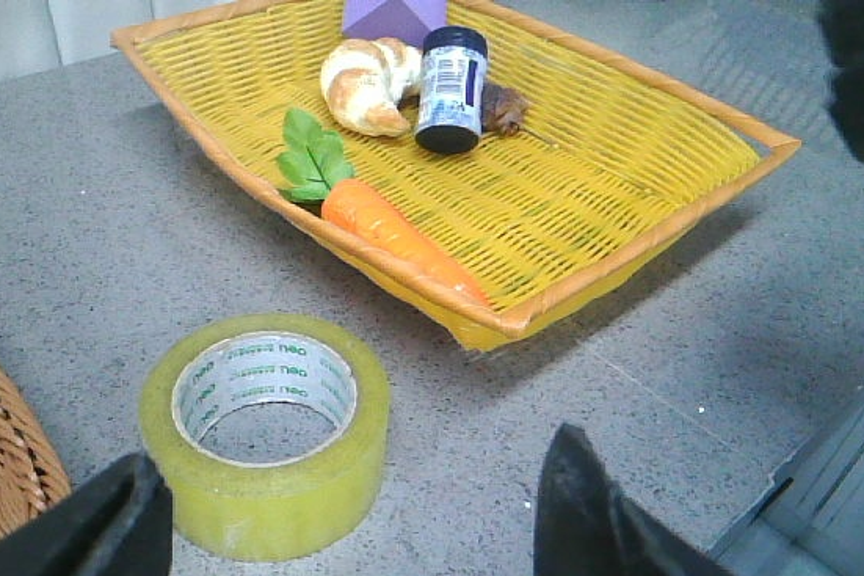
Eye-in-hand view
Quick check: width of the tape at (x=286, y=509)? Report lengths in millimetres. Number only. 101
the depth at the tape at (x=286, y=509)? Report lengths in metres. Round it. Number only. 0.31
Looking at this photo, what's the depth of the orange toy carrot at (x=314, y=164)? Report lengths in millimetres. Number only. 489
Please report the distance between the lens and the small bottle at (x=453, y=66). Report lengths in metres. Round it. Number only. 0.54
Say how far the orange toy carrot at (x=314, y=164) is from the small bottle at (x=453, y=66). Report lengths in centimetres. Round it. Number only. 13
